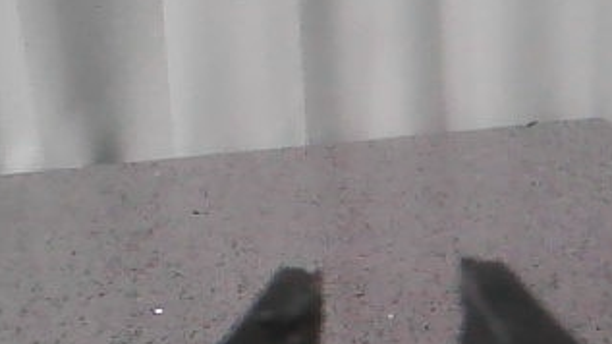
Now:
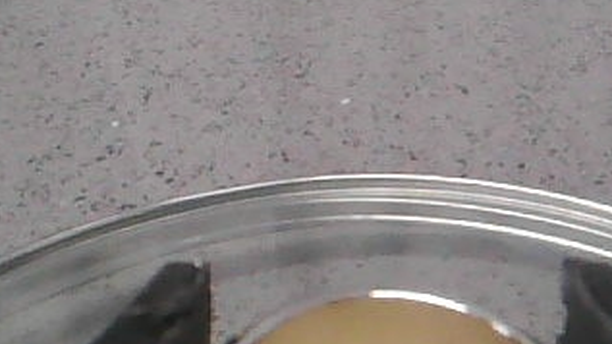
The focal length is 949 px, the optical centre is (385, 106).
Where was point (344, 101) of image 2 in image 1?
[390, 316]
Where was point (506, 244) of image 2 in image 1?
out of view
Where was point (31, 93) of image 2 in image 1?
[178, 315]
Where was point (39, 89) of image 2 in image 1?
[182, 312]
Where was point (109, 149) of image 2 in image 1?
out of view
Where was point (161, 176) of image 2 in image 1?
out of view
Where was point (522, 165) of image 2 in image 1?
out of view
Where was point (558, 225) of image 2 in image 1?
out of view
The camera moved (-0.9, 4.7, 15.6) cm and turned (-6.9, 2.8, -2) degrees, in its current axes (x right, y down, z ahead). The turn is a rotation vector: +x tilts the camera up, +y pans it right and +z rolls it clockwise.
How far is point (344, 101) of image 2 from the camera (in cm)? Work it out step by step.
Match in image 1: (390, 316)
Lens distortion: small
Without the rotation = (390, 316) rotated by (6.9, -2.8, 2) degrees = (339, 198)
Shift in y = 198 - 101 = 97 px
Pixels from centre = 198 - 106 = 92 px
Depth = (focal length × move down - pixels from centre × move ahead) / shift = (949 × 4.7 - 92 × 15.6) / 97 = (4460.3 - 1435.2) / 97 = 3025.1 / 97 = 31.2 cm
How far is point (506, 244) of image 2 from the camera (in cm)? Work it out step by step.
Match in image 1: out of view, so can't triangulate
Estimated depth ≈ 23.5 cm
